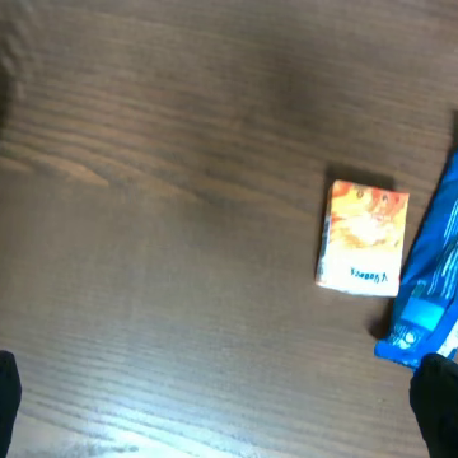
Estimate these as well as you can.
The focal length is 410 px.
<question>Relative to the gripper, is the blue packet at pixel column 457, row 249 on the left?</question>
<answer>no</answer>
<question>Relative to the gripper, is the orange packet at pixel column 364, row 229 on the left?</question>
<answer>no</answer>
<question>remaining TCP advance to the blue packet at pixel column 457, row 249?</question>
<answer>approx. 180 mm</answer>
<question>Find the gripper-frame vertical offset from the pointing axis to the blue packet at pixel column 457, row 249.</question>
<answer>down: 65 mm</answer>
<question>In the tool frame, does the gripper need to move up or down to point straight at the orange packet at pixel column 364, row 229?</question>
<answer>down</answer>
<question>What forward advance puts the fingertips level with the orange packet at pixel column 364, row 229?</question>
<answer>approx. 187 mm</answer>
